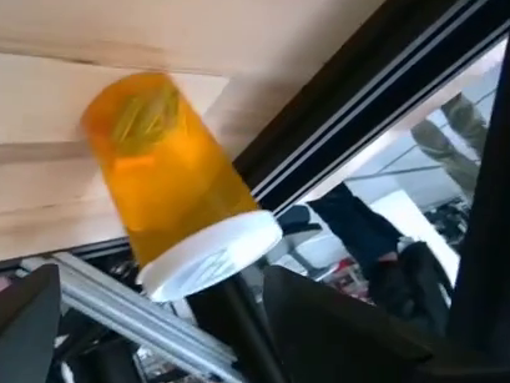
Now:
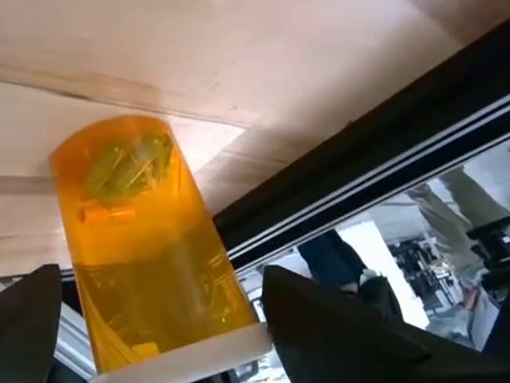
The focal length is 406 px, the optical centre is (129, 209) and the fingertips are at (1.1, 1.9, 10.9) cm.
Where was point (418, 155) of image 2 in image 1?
[388, 81]
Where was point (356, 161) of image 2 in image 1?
[334, 95]
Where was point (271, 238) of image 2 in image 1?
[283, 180]
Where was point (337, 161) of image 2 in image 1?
[318, 98]
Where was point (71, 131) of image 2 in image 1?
[92, 95]
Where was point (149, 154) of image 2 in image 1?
[159, 105]
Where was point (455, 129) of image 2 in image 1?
[414, 48]
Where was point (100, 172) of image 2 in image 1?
[122, 125]
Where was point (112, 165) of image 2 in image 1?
[131, 118]
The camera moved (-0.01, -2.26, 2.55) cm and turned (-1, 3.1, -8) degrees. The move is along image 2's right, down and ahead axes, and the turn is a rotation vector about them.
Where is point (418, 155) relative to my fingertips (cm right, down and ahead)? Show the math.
Match in image 1: (388, 81)
Lens distortion: small
Without the rotation = (388, 81) rotated by (1, -3.1, 8) degrees = (374, 112)
Disparity in x = 374 − 418 = -44 px
Pixels from centre = 374 − 129 = 245 px
Depth = (focal length × move right − pixels from centre × move ahead) / disparity = (406 × (-0.01) − 245 × 2.55) / (-44) = (-4.06 − 624.75) / (-44) = -628.81 / (-44) = 14.3 cm
Right of the camera = (x − centre x) × depth / focal length = (418 − 129) × 14.3 / 406 = 10.2 cm
Down from the camera = (y − centre y) × depth / focal length = (155 − 209) × 14.3 / 406 = -1.9 cm
From the fingertips = (right, down, depth) − fingertips = (10.2, -1.9, 14.3) − (1.1, 1.9, 10.9) = (9.1, -3.8, 3.4) cm
If I closed now, would that point be between the fingertips? no
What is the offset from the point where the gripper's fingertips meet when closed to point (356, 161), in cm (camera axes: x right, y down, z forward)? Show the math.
Match in image 1: (334, 95)
Lens distortion: small
Without the rotation = (334, 95) rotated by (1, -3.1, 8) degrees = (322, 118)
Disparity in y = 118 − 161 = -43 px
Pixels from centre = 118 − 209 = -91 px
Depth = (focal length × move down − pixels from centre × move ahead) / disparity = (406 × (-2.26) − (-91) × 2.55) / (-43) = (-917.56 − (-232.05)) / (-43) = -685.51 / (-43) = 15.9 cm
Right of the camera = (x − centre x) × depth / focal length = (356 − 129) × 15.9 / 406 = 8.9 cm
Down from the camera = (y − centre y) × depth / focal length = (161 − 209) × 15.9 / 406 = -1.9 cm
From the fingertips = (right, down, depth) − fingertips = (8.9, -1.9, 15.9) − (1.1, 1.9, 10.9) = (7.8, -3.8, 5.0) cm
If I closed now, would that point be between the fingertips? no
